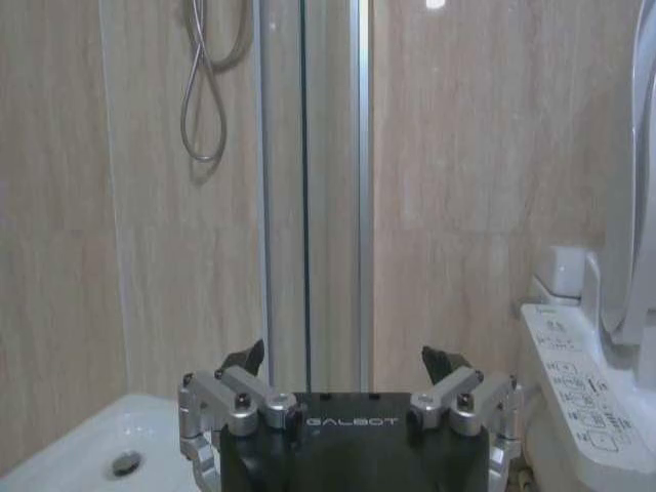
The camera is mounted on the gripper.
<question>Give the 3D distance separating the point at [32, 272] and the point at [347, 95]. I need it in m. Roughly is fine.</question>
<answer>0.86 m</answer>
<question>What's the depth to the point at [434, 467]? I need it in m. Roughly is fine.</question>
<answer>0.11 m</answer>
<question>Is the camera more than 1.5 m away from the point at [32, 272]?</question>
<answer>No</answer>
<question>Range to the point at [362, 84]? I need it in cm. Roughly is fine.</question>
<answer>81 cm</answer>
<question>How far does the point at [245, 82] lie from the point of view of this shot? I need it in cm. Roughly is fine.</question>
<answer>86 cm</answer>
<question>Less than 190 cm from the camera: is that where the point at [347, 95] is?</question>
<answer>Yes</answer>
